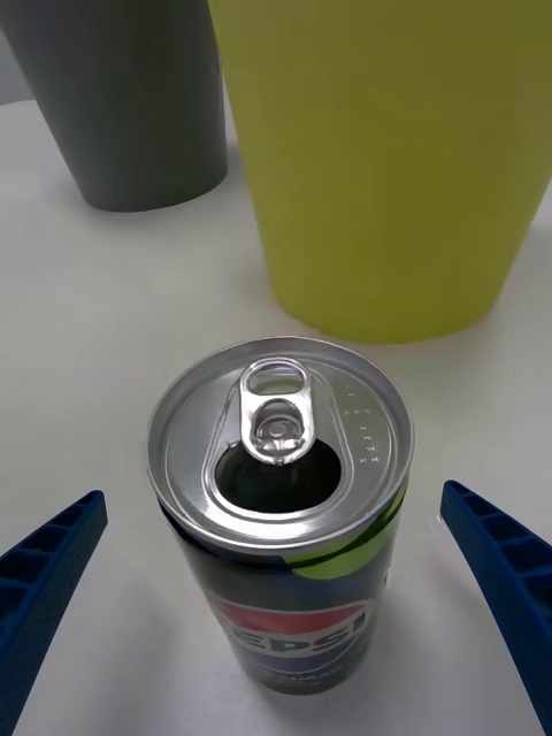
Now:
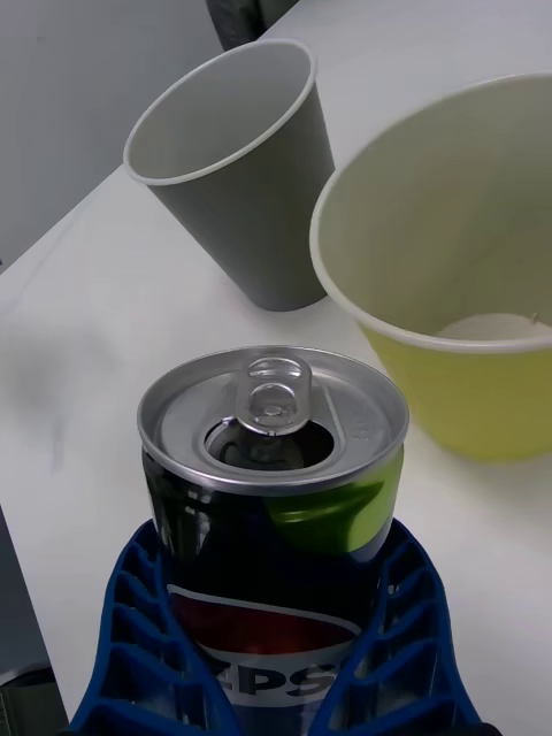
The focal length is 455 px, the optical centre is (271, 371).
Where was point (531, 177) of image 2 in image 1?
out of view
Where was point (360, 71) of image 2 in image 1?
hidden
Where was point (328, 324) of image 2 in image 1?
[180, 223]
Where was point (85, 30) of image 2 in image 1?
out of view
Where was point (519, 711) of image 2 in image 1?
[430, 713]
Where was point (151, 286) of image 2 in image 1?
out of view
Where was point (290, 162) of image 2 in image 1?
out of view
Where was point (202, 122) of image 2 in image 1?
out of view
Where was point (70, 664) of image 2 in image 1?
out of view
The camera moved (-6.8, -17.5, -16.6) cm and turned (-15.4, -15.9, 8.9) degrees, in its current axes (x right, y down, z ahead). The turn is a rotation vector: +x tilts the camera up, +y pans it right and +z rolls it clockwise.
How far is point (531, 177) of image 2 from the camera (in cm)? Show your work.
Match in image 1: out of view, so can't triangulate
Depth ≈ 32.3 cm
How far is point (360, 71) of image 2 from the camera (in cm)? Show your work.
Match in image 1: hidden, so can't triangulate
Depth ≈ 78.2 cm
